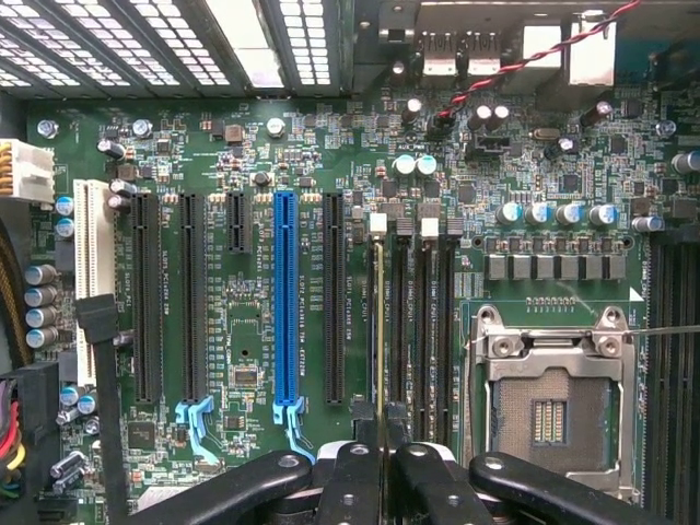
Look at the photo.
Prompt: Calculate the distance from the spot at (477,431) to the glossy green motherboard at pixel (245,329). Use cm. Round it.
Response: Around 11 cm.

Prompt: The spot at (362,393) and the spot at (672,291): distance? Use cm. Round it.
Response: It comes to 14 cm.

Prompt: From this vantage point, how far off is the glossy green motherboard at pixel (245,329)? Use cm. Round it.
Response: It's roughly 19 cm from the lens.

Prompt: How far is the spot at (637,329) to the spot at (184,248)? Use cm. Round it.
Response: About 20 cm.

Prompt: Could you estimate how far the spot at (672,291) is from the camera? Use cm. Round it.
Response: About 19 cm.

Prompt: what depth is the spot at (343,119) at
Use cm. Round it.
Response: The spot at (343,119) sits about 19 cm away.

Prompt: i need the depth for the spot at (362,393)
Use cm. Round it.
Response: Roughly 19 cm.

